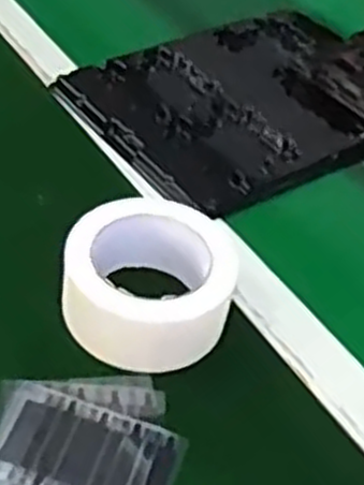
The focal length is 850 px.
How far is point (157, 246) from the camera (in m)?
0.54
